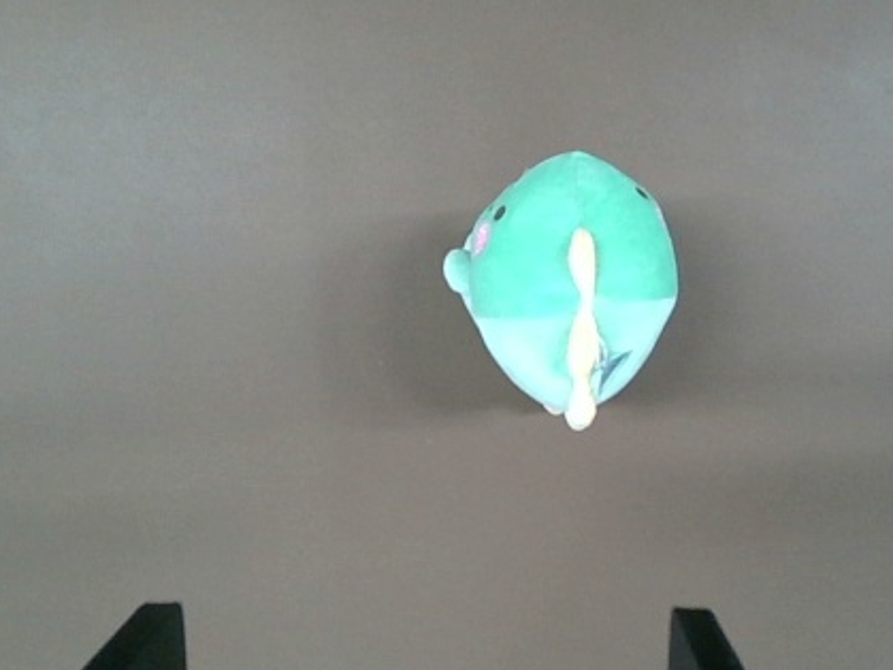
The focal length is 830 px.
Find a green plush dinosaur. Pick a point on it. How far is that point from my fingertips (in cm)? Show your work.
Where the fingertips would meet: pixel (434, 628), depth ≈ 16.4 cm
Green plush dinosaur: pixel (561, 272), depth ≈ 37.3 cm
Ahead = object depth − fingertip depth = 37.3 − 16.4 = 20.9 cm
Right of the fingertips ≈ 4.3 cm
Down from the fingertips ≈ -8.5 cm
Distance = √(ahead² + right² + down²) = √(20.9² + 4.3² + (-8.5)²) = 23.0 cm
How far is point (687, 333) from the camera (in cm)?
55.6
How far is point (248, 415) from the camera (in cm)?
56.9
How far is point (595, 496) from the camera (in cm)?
57.0
